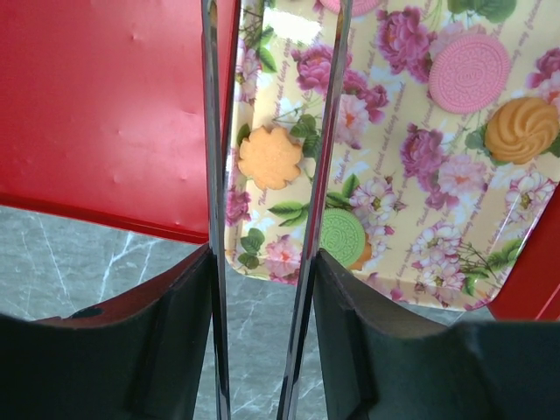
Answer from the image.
The camera depth at the point at (x=186, y=283) is 101 mm.
Judging by eye, the point at (x=257, y=77) is 220 mm from the camera.
Of the point at (x=234, y=151) and the point at (x=52, y=221), the lower depth value goes to the point at (x=234, y=151).
The point at (x=272, y=62) has a depth from the camera of 215 mm.
The direct distance between the point at (x=272, y=62) and the point at (x=234, y=151) works out to 61 mm.
The point at (x=432, y=202) has a depth from the camera of 245 mm.
The camera's distance to the point at (x=245, y=127) comes out to 227 mm.
